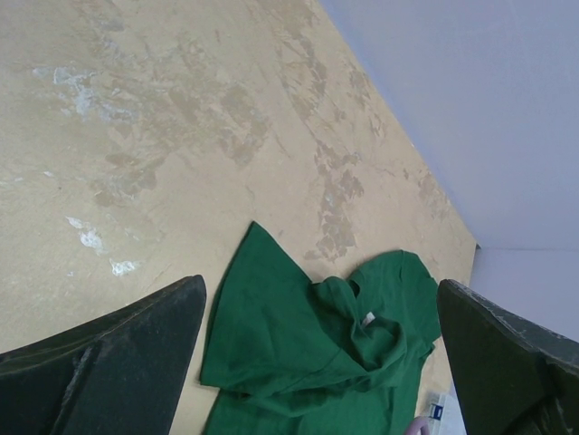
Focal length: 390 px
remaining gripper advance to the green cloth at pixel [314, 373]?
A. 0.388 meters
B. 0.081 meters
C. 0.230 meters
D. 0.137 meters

B. 0.081 meters

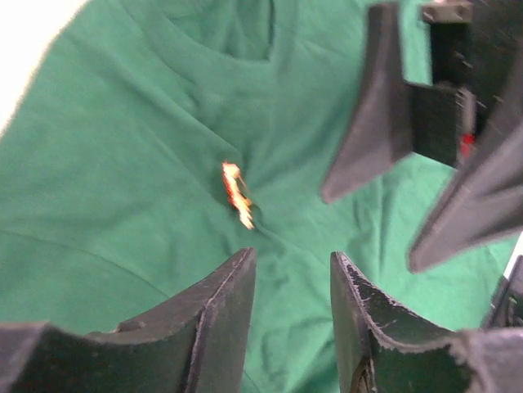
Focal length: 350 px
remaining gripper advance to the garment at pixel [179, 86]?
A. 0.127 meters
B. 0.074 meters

A. 0.127 meters

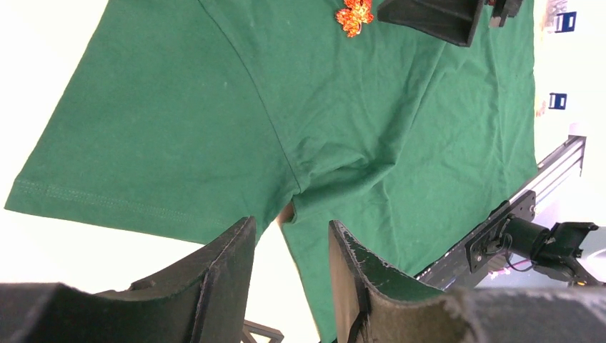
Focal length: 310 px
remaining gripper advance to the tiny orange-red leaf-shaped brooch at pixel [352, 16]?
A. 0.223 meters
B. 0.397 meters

A. 0.223 meters

